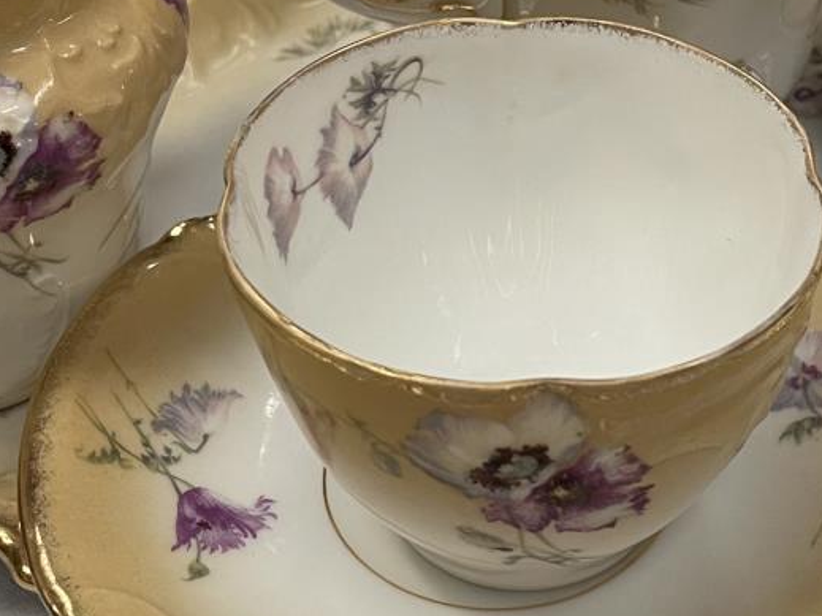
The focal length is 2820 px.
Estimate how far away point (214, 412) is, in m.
0.452
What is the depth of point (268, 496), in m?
0.440
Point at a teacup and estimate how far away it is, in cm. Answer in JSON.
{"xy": [523, 279], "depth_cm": 47.0}
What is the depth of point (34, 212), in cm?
44.2
